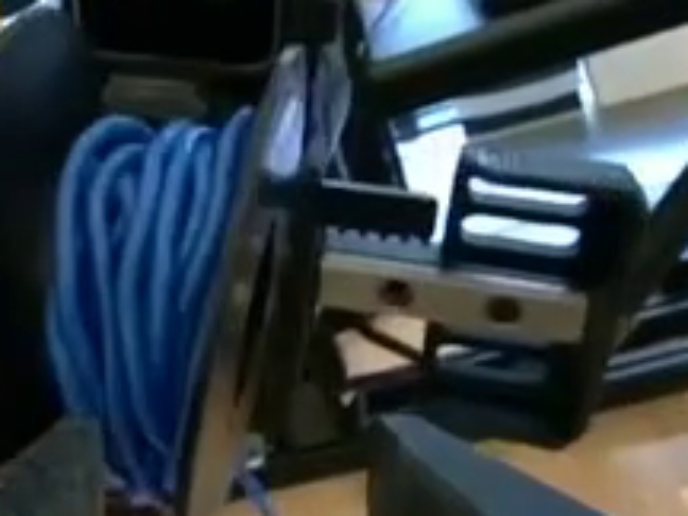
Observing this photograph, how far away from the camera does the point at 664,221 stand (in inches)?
23.46

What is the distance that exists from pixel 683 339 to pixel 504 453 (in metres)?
0.126

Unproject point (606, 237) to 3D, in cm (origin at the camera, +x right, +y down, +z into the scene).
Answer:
(5.0, -0.4, 22.0)

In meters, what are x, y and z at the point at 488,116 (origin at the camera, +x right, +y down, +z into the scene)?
(0.409, -0.421, 3.264)

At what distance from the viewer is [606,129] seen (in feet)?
10.217

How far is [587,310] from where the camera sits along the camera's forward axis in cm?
22.4

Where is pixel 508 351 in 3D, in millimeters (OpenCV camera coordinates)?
(34, 21, 236)

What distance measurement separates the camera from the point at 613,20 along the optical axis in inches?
37.65

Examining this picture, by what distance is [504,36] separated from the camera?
3.114 feet

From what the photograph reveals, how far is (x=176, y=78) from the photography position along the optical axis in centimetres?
23.1

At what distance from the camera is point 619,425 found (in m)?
0.610

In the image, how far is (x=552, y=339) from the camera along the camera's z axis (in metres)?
0.228

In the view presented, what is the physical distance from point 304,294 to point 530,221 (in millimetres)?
48

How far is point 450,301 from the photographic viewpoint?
0.743 feet
